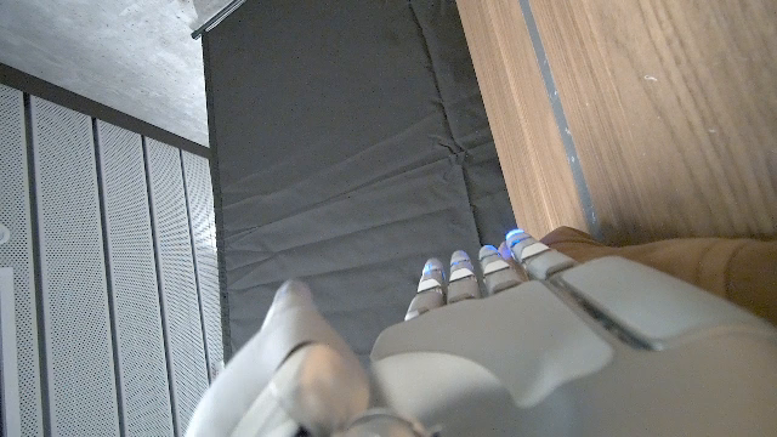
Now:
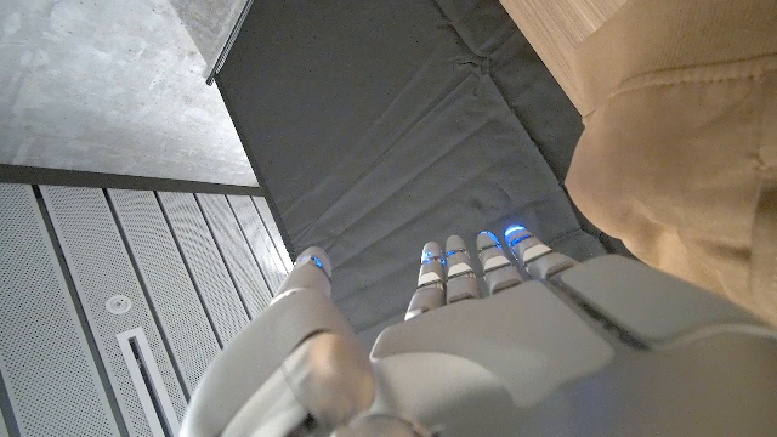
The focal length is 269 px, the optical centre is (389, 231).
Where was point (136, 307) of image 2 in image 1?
[14, 243]
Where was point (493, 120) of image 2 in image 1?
[452, 209]
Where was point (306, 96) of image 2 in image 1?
[289, 101]
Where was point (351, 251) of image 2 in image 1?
[283, 275]
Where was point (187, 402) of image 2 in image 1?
[40, 372]
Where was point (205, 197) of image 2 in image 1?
[155, 144]
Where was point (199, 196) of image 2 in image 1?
[148, 141]
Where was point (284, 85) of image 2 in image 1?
[271, 79]
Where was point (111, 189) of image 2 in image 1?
[35, 98]
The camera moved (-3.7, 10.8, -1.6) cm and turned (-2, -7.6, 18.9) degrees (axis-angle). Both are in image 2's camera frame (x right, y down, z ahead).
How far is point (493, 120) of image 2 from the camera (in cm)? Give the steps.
Match in image 1: (452, 209)
Lens distortion: small, but non-square pixels can throw off triangulation
Depth by eye ~ 61.8 cm
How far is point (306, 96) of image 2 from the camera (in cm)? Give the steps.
Match in image 1: (289, 101)
Lens distortion: small, but non-square pixels can throw off triangulation
Depth by eye ~ 88.1 cm
